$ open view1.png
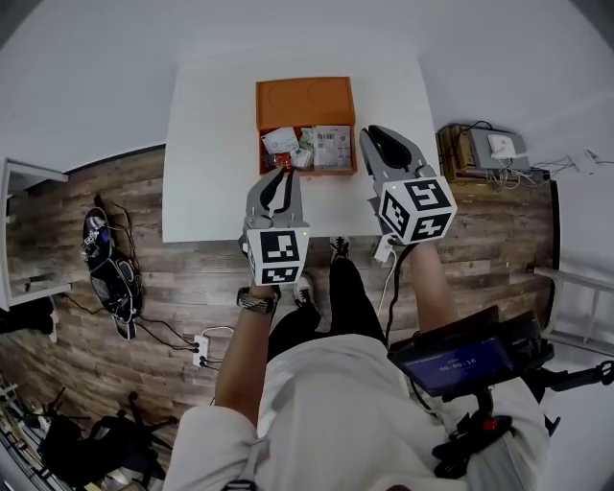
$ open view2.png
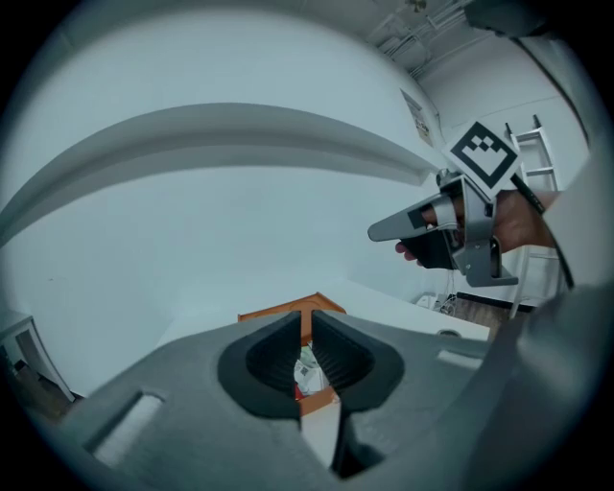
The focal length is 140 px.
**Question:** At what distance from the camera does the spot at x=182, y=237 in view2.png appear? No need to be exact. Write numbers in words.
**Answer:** Four hundred eight millimetres

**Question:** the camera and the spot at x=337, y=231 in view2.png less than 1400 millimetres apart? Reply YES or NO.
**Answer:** YES

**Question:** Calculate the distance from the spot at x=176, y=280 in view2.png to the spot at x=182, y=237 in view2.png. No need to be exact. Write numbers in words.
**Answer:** One hundred fifty-five millimetres

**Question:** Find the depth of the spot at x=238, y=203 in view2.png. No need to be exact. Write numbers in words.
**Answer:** Four hundred eighty-three millimetres

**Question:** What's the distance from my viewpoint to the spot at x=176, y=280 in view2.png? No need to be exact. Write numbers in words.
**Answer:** Four hundred one millimetres

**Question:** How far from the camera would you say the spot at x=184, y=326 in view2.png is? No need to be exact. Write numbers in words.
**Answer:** Three hundred seventy-one millimetres

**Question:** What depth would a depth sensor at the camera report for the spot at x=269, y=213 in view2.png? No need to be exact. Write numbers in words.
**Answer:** Five hundred thirty-two millimetres

